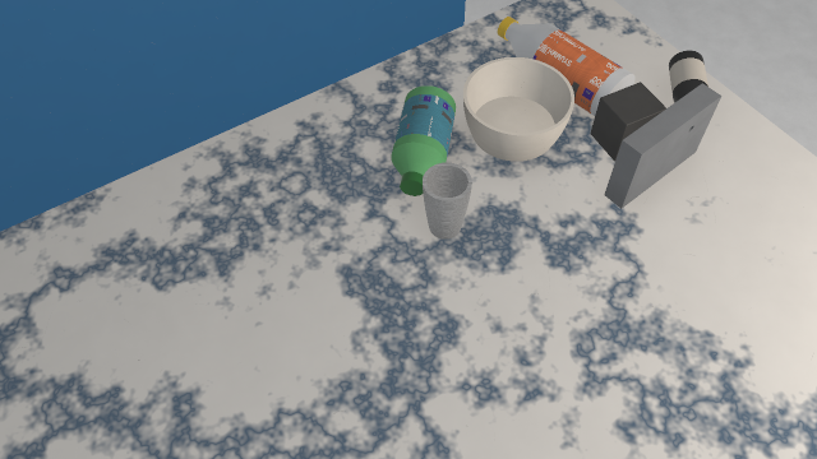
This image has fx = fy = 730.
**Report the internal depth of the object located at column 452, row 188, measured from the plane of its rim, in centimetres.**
Approx. 7.7 centimetres.

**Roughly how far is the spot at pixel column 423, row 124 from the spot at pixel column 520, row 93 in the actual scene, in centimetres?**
Approx. 17.9 centimetres.

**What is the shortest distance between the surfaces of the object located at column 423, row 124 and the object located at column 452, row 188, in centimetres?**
Approx. 1.4 centimetres.

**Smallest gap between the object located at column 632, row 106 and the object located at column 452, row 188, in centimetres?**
Approx. 21.2 centimetres.

